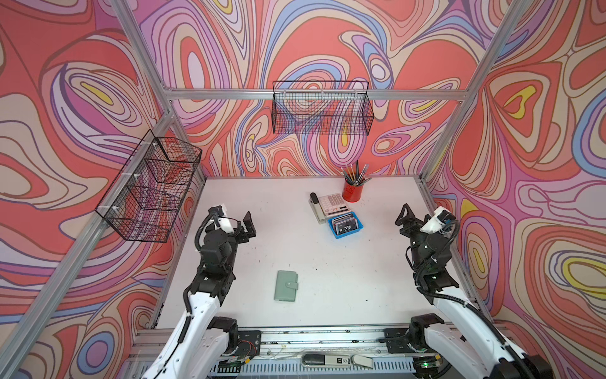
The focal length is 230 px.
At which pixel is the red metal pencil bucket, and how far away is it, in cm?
(351, 193), 107.7 cm
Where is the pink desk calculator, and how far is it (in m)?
(335, 204), 1.101 m
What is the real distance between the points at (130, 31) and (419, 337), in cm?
129.5
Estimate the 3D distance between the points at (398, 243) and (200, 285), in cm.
78.6
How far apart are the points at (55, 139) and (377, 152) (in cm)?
115.4
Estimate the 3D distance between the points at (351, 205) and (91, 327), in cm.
97.9
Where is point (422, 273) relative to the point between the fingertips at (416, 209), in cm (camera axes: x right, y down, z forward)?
-6.5, 16.1, -16.5
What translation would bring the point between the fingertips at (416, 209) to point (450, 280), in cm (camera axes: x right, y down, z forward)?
0.2, 17.5, -18.0
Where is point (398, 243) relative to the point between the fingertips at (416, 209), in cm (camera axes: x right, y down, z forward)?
2.8, 15.2, 21.8
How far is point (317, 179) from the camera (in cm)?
127.9
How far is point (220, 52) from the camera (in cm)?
83.5
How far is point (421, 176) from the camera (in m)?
1.28
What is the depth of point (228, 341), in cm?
63.7
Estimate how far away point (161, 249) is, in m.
0.91
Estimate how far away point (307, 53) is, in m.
0.86
